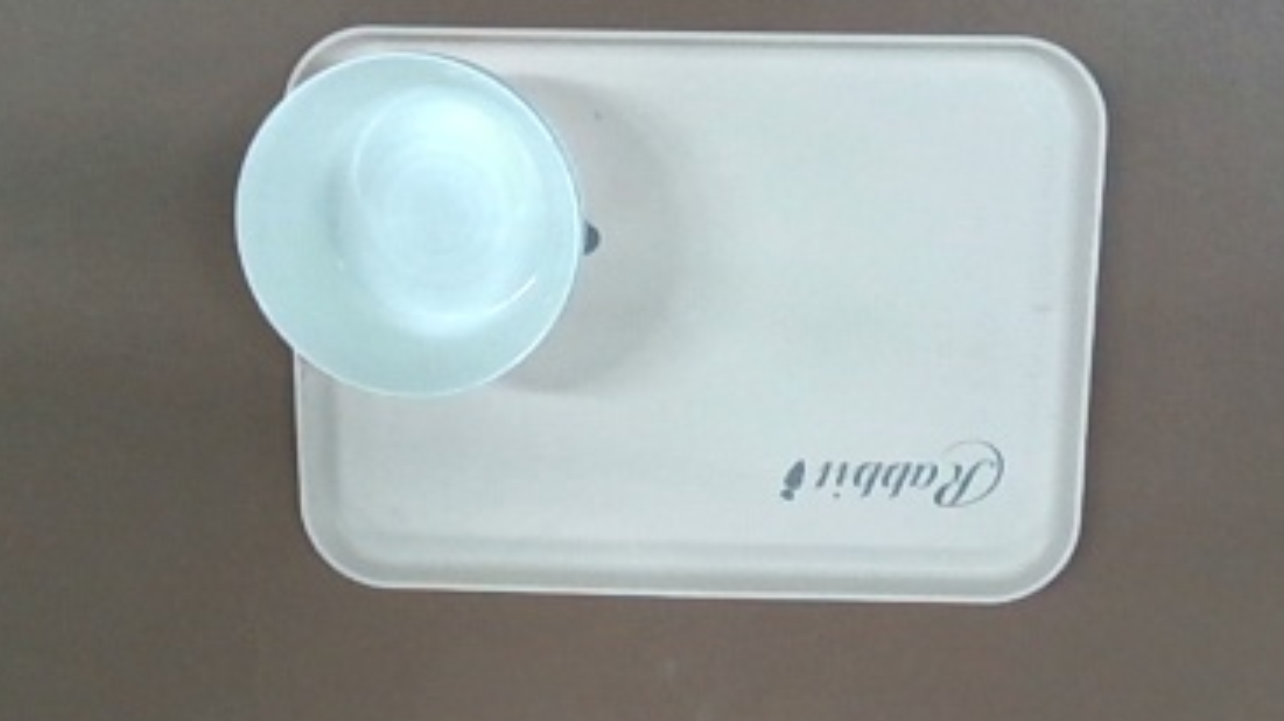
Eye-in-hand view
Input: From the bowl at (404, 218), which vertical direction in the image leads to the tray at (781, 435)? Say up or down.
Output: down
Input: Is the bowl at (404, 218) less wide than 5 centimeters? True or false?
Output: False
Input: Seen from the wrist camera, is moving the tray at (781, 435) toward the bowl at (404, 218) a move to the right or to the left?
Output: left
